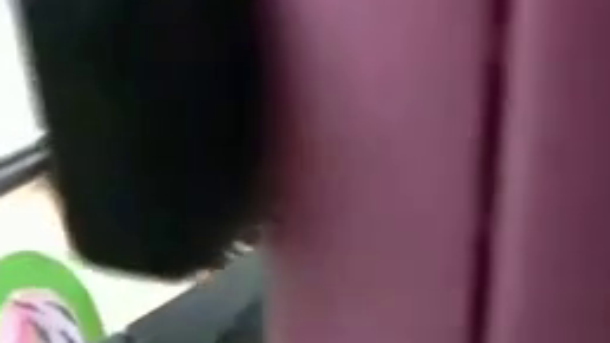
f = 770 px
The picture puts the surface at [8, 154] at a depth of 61.0 cm.
Of the surface at [65, 287] and the surface at [5, 112], the one farther from the camera is the surface at [5, 112].
Depth comparison of the surface at [22, 329] and the surface at [173, 325]: the farther is the surface at [22, 329].
